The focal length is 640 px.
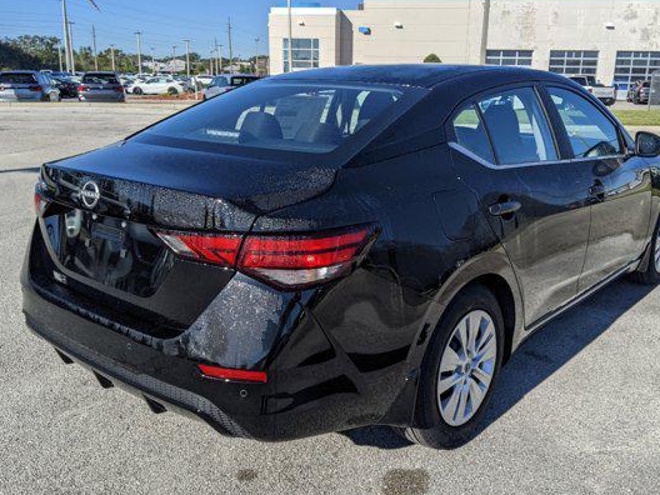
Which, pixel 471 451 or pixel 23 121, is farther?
pixel 23 121

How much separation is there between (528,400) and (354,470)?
1.08m

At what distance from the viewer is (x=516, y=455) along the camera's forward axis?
2.81 metres

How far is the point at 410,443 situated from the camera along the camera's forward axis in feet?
9.54

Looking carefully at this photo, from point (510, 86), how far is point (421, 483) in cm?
201

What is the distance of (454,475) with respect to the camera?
2676 millimetres

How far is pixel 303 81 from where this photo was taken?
3466 millimetres

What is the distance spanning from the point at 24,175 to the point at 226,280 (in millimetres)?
8777

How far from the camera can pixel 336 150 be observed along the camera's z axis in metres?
2.51

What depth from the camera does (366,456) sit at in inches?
111

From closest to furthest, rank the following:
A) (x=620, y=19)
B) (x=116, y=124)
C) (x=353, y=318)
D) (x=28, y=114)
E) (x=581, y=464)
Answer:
(x=353, y=318) < (x=581, y=464) < (x=116, y=124) < (x=28, y=114) < (x=620, y=19)

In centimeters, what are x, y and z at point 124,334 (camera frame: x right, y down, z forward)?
(-75, 32, 241)

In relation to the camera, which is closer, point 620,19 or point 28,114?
point 28,114

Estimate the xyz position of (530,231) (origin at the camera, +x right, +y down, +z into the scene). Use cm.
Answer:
(96, -8, 305)

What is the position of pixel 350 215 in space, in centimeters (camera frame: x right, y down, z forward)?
(7, -11, 222)

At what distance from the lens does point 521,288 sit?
3073 millimetres

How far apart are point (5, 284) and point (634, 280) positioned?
4.88 meters

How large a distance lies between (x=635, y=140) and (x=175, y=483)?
3.64 m

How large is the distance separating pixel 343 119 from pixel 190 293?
3.66 feet

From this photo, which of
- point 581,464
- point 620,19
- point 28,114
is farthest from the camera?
point 620,19

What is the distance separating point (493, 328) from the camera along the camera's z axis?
294cm

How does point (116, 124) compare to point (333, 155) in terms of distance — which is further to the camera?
point (116, 124)

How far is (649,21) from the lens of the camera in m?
51.3
